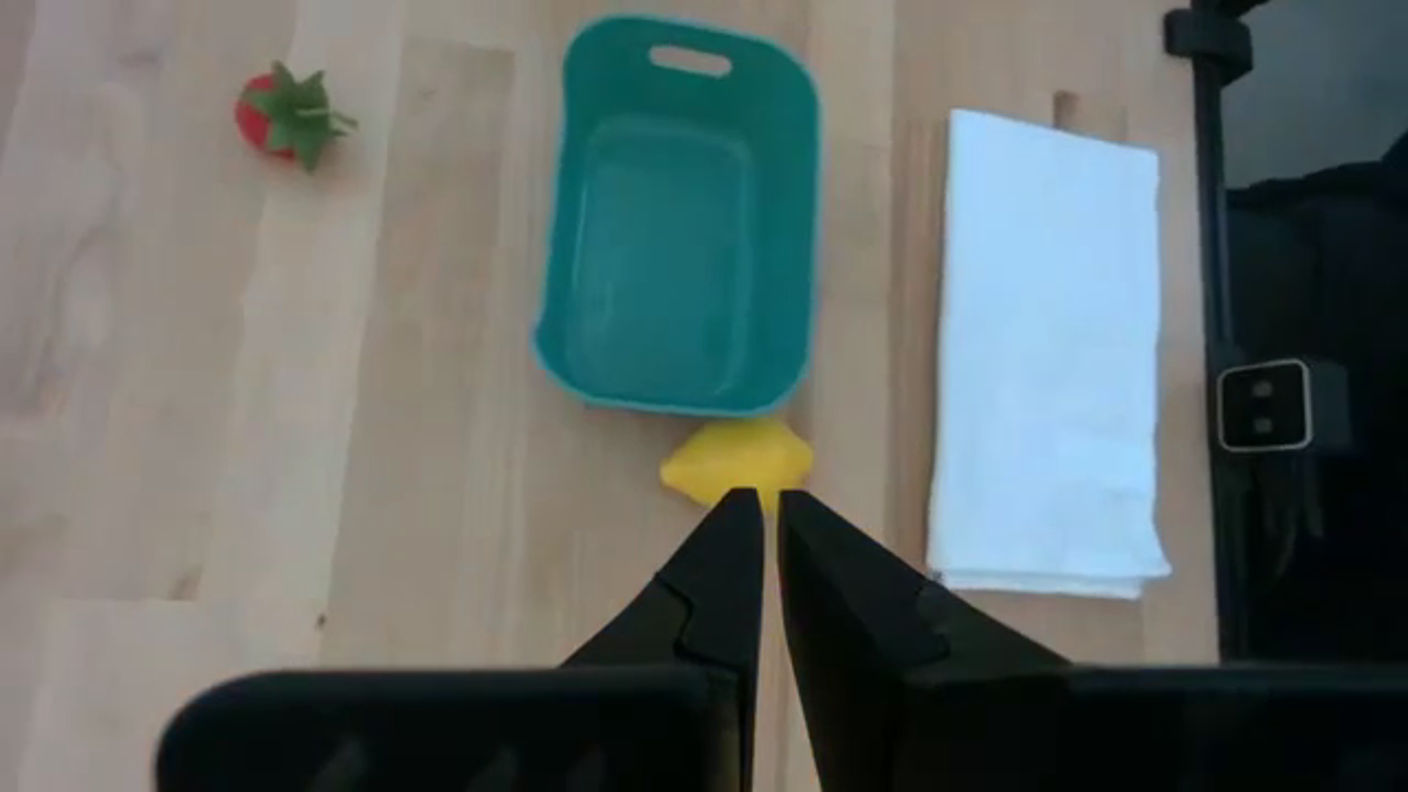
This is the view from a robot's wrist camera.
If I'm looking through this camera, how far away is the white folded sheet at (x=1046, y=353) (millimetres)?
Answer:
about 346 mm
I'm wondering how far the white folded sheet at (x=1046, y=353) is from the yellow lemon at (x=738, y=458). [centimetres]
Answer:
about 17.4 cm
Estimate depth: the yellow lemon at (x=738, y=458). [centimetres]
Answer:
about 27.7 cm
